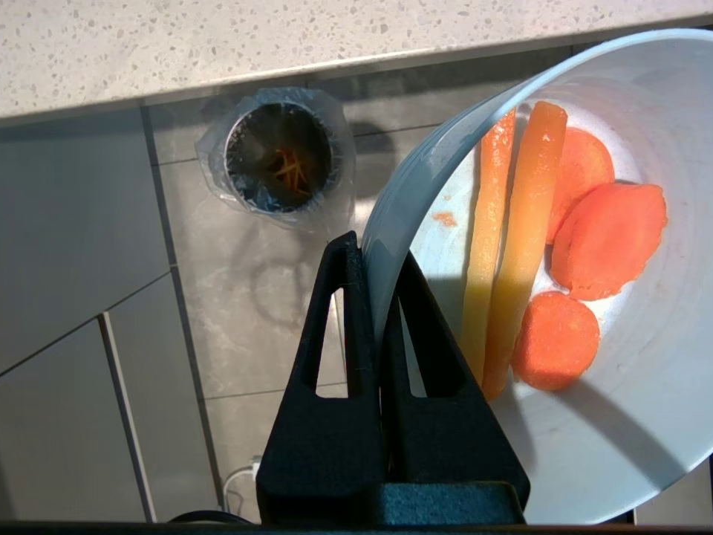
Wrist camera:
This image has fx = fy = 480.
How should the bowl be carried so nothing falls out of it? Grip the rim firmly, keep it level
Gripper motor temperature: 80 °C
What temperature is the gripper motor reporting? 80 °C
depth from camera for the point at (134,477) about 76.0cm
Determine whether the dish at pixel (666,296) is positioned farther from the camera than the point at (453,103). Return a boolean. false
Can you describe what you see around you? A black gripper is holding the rim of a pale bowl with orange slices and long sticks inside, which look like carrot. Below is a tiled floor with a round bin lined with a clear plastic bag, with some orange scraps in it. A speckled light counter runs along the top, and grey cabinet fronts are on the left.
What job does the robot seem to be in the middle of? Probably emptying food scraps into a bin
Distance between the counter at pixel (146,45) and the dish at pixel (666,296) please about 30.9cm
What's the camera depth reading for the counter at pixel (146,45)? about 29.7cm
